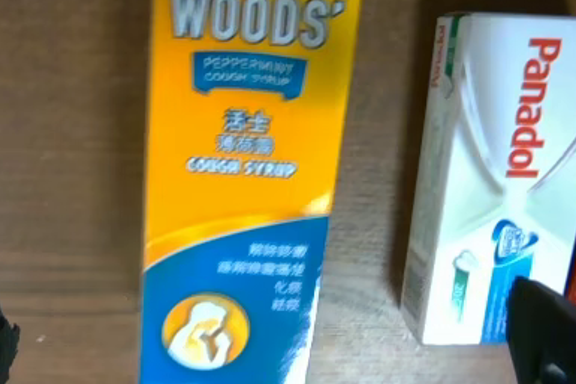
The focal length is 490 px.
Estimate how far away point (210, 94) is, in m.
0.136
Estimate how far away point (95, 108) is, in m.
0.178
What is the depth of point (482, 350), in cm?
20.8
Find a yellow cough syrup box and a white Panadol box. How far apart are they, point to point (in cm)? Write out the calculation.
Yellow cough syrup box: at (255, 9), depth: about 13.2 cm
White Panadol box: at (519, 72), depth: about 15.8 cm
Difference in the image plane: about 8.9 cm
Depth difference = 15.8 - 13.2 = 2.6 cm
Distance = sqrt(difference in the image plane^2 + depth difference^2) = sqrt(8.9^2 + 2.6^2) = 9.3 cm
